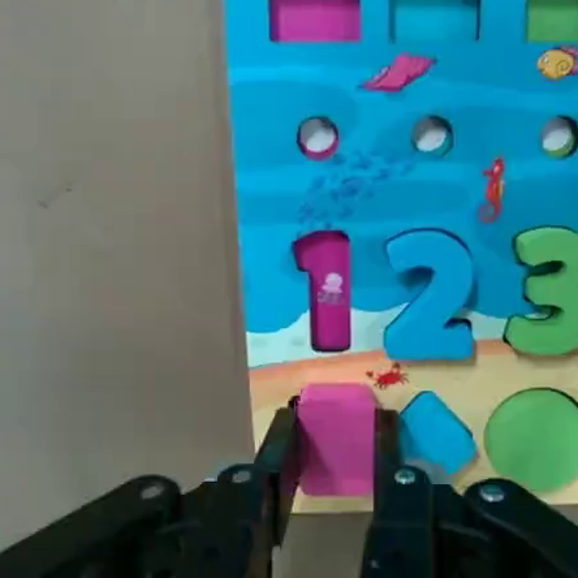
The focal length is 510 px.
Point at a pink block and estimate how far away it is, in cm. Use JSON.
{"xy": [335, 414], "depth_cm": 14.9}
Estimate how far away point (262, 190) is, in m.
0.150
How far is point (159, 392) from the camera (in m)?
0.169
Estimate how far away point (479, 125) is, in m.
0.148
